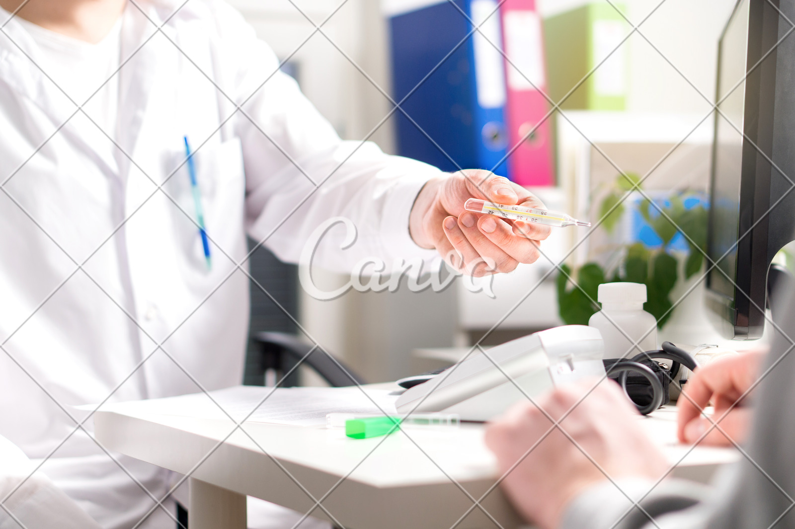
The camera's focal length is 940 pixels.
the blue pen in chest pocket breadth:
0.9 cm
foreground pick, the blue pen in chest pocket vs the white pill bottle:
the white pill bottle
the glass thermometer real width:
1.2 cm
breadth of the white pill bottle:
5.9 cm
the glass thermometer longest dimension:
11.7 cm
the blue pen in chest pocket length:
15.6 cm
